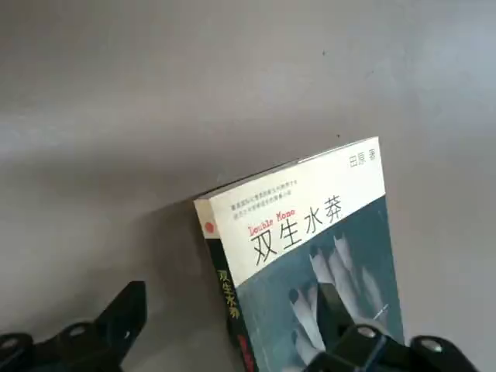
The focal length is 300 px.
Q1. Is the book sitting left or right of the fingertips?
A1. right

